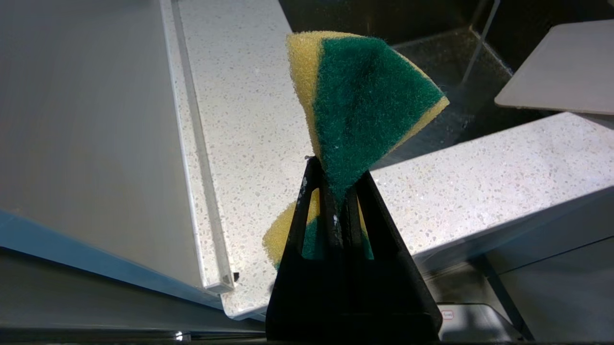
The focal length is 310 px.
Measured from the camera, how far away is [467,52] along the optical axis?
0.725 m

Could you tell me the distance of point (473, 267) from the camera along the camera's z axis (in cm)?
104.8

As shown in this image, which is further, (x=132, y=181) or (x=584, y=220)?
(x=584, y=220)

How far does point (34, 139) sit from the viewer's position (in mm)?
118

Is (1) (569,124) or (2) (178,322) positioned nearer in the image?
(2) (178,322)

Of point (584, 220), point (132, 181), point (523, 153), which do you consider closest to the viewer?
point (132, 181)

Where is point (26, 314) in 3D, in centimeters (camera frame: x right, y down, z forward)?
(-12.4, 6.0, 13.7)

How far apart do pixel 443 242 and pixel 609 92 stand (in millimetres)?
305

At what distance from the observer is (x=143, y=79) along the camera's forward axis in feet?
0.859

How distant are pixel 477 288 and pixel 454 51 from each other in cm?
75.3

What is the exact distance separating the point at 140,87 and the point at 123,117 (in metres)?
0.059

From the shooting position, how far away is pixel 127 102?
0.215m

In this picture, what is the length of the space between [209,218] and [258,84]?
20.5 centimetres

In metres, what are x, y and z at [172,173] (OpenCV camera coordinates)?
(-0.114, -0.004, 0.266)

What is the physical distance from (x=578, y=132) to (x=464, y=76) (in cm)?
36.5

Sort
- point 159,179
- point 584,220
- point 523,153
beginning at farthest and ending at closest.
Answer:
1. point 584,220
2. point 523,153
3. point 159,179

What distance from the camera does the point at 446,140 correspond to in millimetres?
621

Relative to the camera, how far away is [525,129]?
370 mm

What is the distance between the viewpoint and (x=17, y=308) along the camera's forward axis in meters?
0.133

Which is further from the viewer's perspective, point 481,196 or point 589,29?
point 589,29

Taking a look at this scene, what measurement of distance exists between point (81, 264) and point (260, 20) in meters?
0.435

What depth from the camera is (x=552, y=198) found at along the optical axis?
333 mm

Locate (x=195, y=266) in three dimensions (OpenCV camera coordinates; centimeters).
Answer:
(-8.9, 7.2, 25.2)
